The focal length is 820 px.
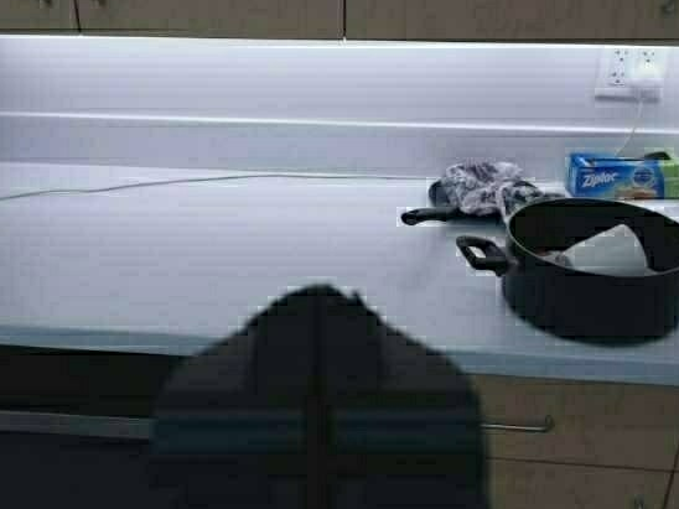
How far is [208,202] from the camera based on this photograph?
1.398 metres

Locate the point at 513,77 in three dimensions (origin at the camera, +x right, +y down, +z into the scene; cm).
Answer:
(28.9, -29.5, 138.2)

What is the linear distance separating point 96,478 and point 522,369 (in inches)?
25.01

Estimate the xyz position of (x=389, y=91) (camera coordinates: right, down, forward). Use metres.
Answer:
(0.085, -0.279, 1.411)

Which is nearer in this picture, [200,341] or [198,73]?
[200,341]

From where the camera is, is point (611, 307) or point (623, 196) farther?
point (623, 196)

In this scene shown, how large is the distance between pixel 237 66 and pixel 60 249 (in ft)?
1.443

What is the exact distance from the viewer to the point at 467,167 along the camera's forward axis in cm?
137.7

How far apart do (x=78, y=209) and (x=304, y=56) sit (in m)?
0.459

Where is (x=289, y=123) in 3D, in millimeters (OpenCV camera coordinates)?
(-88, -229, 1442)

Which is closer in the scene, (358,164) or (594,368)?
(594,368)

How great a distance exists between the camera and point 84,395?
1101mm

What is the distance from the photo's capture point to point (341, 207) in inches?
53.69

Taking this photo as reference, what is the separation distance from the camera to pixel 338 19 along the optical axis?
1058 mm

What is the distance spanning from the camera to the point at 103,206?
1.393 metres

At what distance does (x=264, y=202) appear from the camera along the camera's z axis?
138.8 centimetres

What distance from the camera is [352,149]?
145.5cm

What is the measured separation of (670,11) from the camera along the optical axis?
1.009 metres

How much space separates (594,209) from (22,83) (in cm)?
99.8

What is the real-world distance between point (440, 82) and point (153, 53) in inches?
19.45

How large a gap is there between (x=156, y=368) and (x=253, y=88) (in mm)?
576
